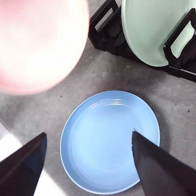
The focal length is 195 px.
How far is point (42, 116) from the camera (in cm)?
50.6
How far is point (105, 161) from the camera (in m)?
0.360
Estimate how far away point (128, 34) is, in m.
0.334
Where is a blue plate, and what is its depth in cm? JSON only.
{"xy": [108, 139], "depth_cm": 38.2}
